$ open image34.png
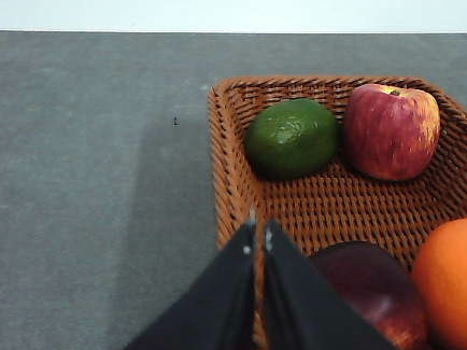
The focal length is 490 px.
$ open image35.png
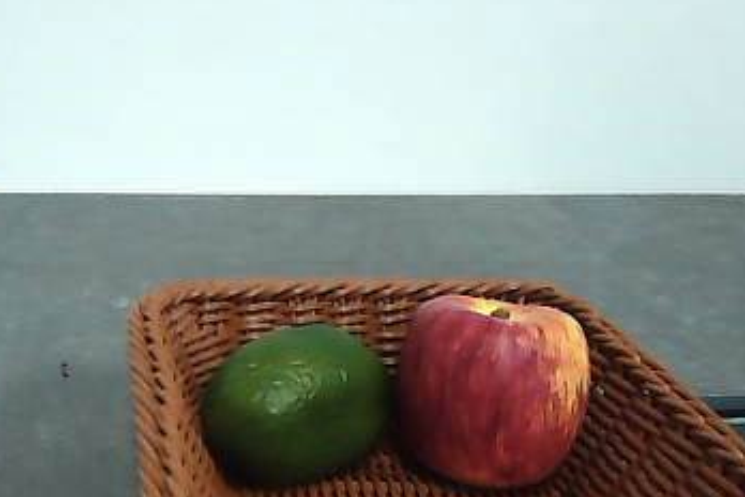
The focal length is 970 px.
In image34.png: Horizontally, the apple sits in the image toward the right.
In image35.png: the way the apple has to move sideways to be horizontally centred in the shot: left.
